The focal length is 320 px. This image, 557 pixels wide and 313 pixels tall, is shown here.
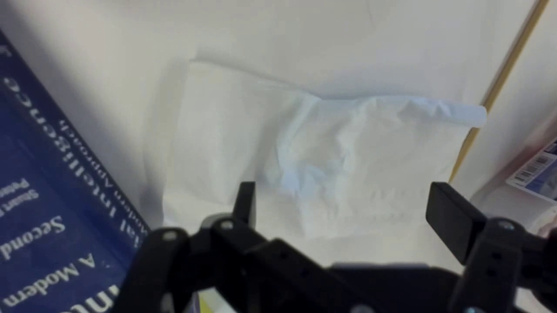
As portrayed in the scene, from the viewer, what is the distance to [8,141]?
0.426ft

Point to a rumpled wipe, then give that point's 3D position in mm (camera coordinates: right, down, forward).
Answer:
[383,165], at (73, 5, 226)

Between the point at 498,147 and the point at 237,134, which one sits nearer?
the point at 237,134

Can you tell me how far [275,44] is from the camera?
0.185 metres

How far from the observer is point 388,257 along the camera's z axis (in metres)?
0.258

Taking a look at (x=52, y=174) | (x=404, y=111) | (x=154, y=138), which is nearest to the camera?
(x=52, y=174)

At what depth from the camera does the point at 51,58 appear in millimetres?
160

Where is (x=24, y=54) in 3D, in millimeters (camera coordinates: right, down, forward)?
(-125, -50, 157)

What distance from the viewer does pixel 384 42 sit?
0.200 m

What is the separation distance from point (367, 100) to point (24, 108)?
0.183 m

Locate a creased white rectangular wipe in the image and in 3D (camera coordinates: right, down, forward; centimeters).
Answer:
(313, 157), at (2.2, 0.0, 20.9)

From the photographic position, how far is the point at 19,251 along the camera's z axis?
0.477ft

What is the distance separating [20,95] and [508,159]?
0.314 metres

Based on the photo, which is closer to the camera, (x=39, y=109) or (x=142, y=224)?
(x=39, y=109)

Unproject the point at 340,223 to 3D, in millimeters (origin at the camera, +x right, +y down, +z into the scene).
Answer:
(44, 47, 230)

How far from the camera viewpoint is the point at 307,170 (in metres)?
0.209

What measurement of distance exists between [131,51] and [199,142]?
60 mm

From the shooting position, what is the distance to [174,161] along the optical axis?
0.621ft

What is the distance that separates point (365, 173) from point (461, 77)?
0.303 ft

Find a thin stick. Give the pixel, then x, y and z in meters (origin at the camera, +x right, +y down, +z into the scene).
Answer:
(510,64), at (0.161, -0.066, 0.224)
